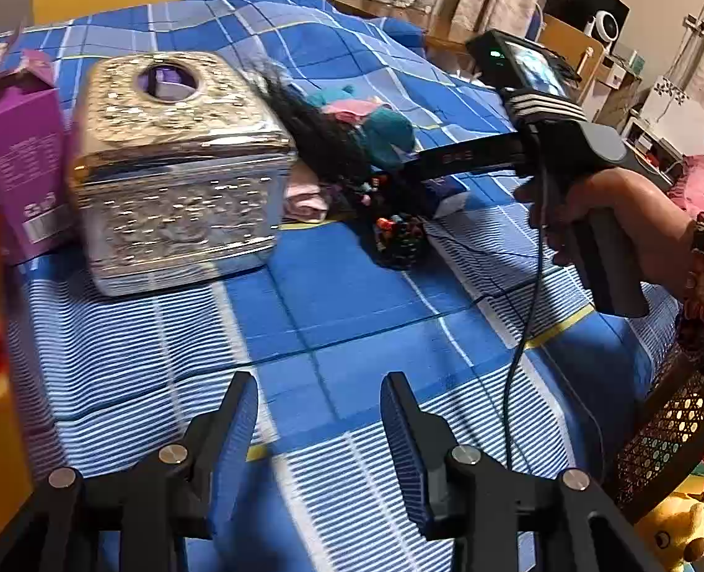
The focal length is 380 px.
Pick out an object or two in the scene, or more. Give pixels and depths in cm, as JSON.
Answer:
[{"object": "ornate silver tissue box", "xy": [178, 176], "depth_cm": 16.4}, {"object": "blue plaid bedspread", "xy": [339, 319], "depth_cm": 24.1}, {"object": "purple carton", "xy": [23, 158], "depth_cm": 15.7}]

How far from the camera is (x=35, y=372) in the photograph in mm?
161

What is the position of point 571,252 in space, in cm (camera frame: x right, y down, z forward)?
(15.5, -2.3, 23.7)

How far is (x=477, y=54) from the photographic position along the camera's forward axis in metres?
0.226

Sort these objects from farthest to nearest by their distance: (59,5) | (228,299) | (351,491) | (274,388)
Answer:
(59,5)
(228,299)
(274,388)
(351,491)

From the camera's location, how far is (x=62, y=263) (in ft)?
0.701

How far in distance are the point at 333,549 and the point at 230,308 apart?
0.149 meters

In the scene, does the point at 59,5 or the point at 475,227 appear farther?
the point at 59,5

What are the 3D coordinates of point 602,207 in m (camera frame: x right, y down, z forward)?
(0.157, -0.047, 0.196)

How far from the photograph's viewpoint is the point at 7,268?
7.53 inches

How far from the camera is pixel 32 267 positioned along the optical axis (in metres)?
0.203

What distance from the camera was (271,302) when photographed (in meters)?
0.236

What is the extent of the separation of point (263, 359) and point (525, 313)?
20.6cm

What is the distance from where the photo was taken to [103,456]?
0.148 m

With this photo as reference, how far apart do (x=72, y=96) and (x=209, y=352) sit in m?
0.472

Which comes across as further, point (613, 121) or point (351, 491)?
point (613, 121)

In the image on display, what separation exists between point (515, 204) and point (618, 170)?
227 mm

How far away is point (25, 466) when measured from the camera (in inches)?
3.59
